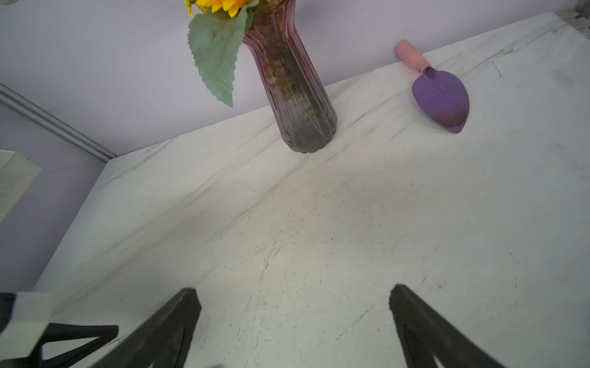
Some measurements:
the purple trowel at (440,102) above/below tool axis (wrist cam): up 48 mm
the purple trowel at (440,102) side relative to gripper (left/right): right
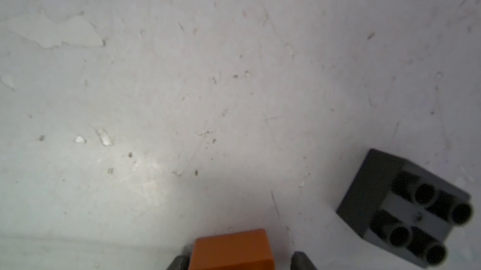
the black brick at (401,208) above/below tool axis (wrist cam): up 33 mm
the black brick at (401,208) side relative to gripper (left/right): right
